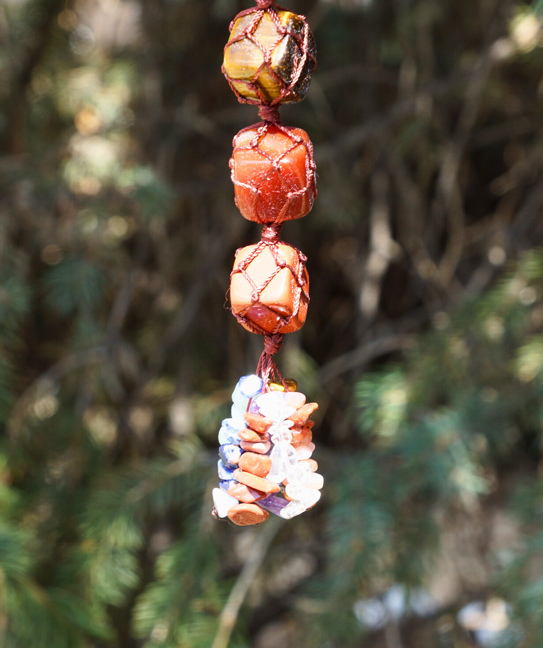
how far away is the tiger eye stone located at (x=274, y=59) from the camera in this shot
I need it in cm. I'd say 24.0 cm.
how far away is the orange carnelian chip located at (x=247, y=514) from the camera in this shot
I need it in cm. I'd say 23.8 cm.
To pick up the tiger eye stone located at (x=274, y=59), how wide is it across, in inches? I'd estimate 0.8 in.
